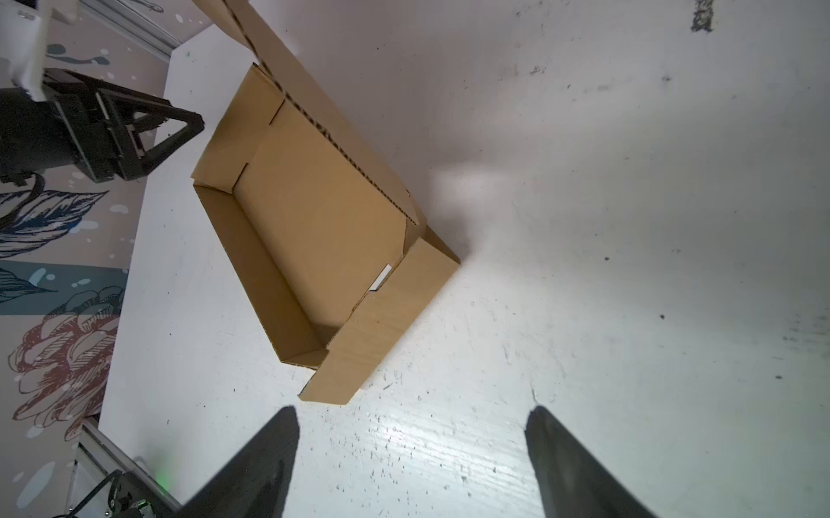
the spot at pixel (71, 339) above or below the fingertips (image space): above
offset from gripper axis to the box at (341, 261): 2.9 in to the left, 2.0 in down
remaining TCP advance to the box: 8.0 in
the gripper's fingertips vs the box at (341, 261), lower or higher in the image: lower
